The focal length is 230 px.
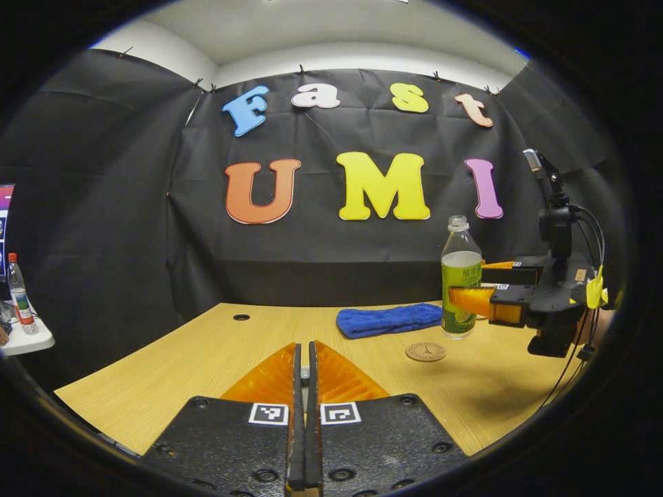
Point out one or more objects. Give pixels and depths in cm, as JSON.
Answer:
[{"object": "coaster", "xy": [425, 353], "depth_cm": 38.4}, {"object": "desk", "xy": [193, 366], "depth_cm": 29.5}]

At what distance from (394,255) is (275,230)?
0.42m

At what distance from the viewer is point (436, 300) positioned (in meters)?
0.76

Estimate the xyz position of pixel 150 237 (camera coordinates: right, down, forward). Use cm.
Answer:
(-69.7, -5.3, 64.7)

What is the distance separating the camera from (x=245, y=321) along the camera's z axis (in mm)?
574

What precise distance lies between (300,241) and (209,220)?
0.37 metres

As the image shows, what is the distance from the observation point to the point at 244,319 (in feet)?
1.92

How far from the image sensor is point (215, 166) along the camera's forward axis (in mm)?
775

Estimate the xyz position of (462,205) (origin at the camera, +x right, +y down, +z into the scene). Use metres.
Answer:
(0.517, -0.190, 0.740)

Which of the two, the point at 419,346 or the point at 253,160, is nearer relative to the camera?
the point at 419,346

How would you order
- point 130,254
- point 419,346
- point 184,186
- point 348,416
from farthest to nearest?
point 184,186
point 130,254
point 419,346
point 348,416

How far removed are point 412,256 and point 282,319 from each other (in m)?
0.49

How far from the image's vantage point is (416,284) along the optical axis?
0.75 metres

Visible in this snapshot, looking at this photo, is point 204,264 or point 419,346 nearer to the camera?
point 419,346

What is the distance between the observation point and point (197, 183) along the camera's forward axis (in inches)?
29.42

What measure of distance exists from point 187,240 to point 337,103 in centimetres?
93.2

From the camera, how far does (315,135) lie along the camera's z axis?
0.78m

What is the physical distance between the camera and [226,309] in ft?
2.19
